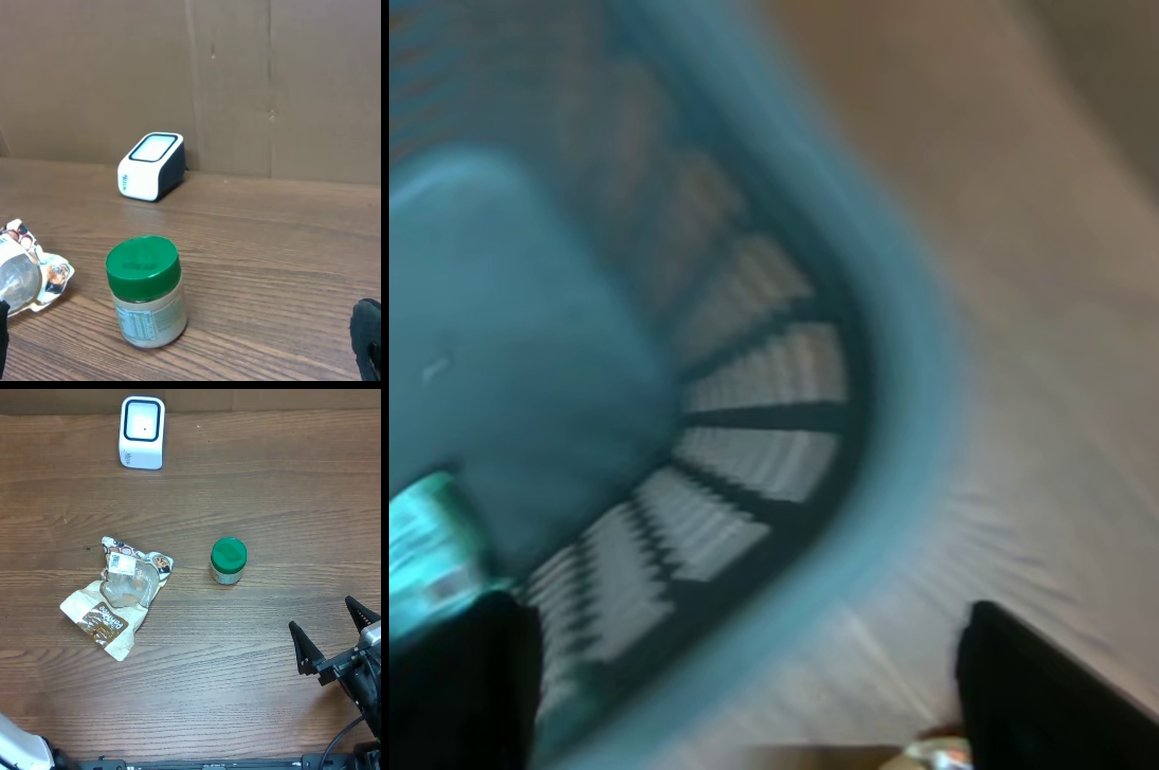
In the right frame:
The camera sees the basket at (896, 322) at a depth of 0.177 m.
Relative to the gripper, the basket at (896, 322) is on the right.
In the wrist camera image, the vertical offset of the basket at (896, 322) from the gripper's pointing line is 0.009 m up.
